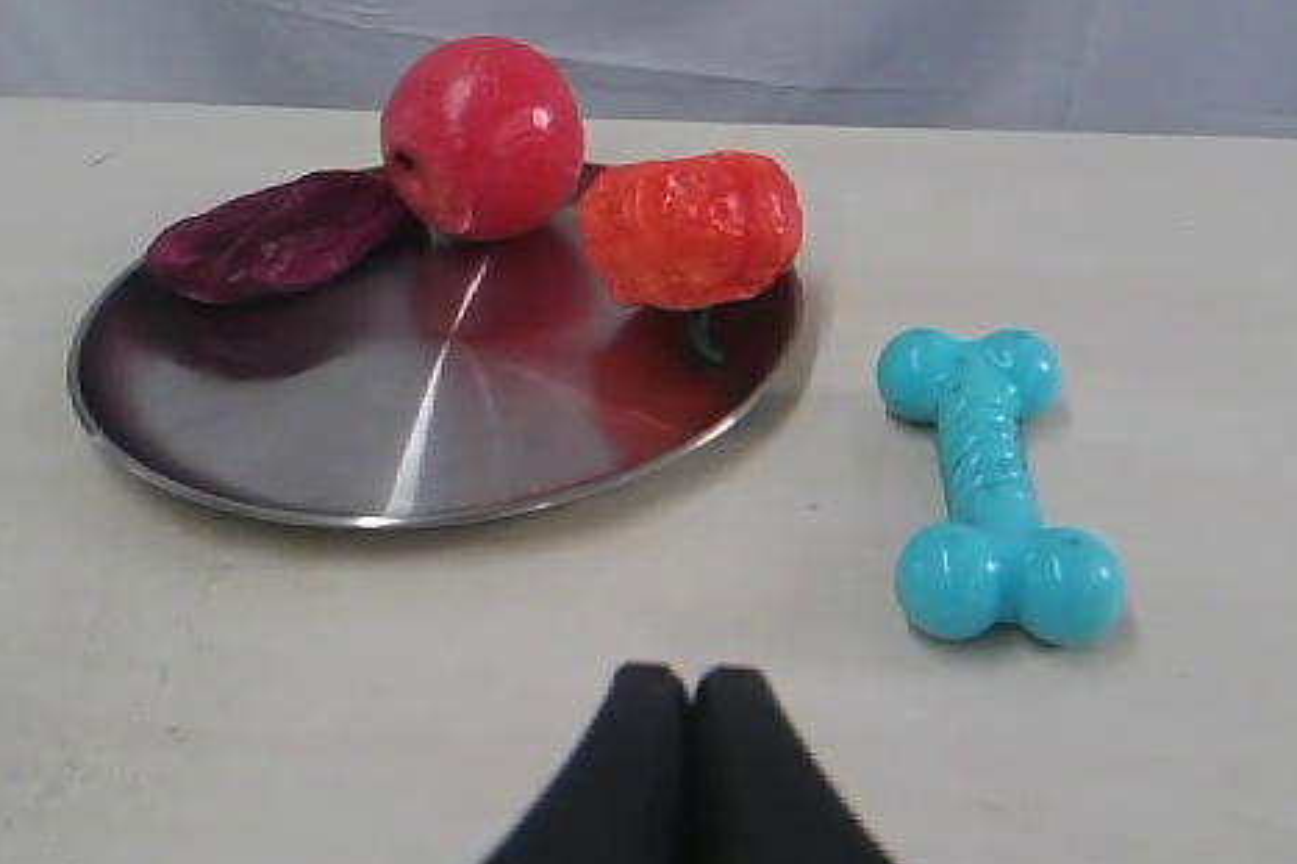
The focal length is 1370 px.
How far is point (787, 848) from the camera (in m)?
0.085
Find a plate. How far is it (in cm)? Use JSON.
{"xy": [454, 381], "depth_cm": 48.9}
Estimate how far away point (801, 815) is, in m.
0.090
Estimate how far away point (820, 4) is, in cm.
101.6
